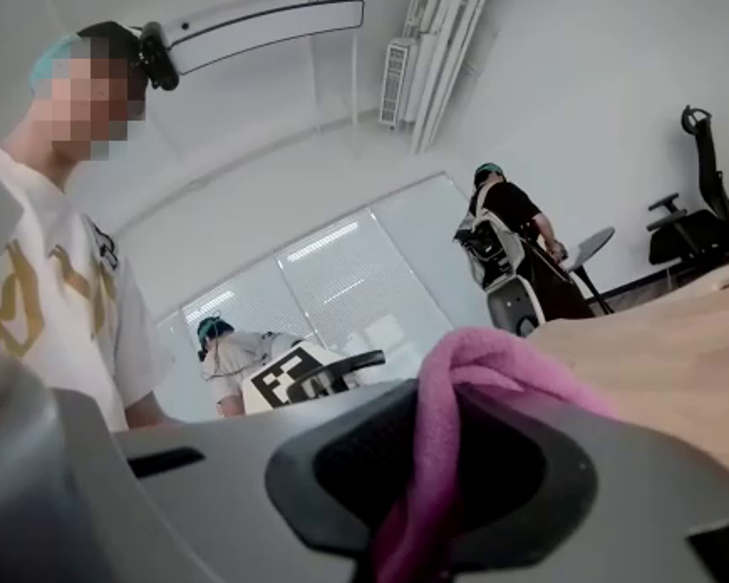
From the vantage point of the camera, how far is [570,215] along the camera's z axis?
1668mm

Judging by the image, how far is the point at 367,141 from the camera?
2.74 meters

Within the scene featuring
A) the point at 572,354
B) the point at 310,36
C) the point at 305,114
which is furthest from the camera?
the point at 305,114

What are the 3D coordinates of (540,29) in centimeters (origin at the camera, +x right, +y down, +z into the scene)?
(117.8, -197.9, 97.7)

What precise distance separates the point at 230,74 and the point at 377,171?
5.673 feet

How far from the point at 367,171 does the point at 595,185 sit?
228.9cm

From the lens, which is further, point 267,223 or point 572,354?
point 267,223

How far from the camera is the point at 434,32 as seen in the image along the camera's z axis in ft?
4.59

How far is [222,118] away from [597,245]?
3.21m

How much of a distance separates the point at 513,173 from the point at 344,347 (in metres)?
2.36

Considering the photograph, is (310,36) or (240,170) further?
(240,170)

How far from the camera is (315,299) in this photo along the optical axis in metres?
2.45

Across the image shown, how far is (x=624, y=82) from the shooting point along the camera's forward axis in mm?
717

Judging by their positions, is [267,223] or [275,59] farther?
[267,223]

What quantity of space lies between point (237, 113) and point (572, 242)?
3.38 meters

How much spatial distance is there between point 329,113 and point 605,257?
10.417 ft

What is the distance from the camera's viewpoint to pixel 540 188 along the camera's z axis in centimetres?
182.7

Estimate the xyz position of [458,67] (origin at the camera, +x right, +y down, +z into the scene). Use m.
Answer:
(0.744, -2.068, 1.687)

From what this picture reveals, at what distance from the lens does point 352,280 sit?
247.8 cm

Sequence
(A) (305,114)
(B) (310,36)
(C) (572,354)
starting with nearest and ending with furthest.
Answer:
(C) (572,354) → (B) (310,36) → (A) (305,114)

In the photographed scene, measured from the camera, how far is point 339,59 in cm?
187.6

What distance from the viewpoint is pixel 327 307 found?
2.44m

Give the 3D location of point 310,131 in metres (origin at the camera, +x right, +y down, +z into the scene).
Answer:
(-0.691, -1.766, 2.598)
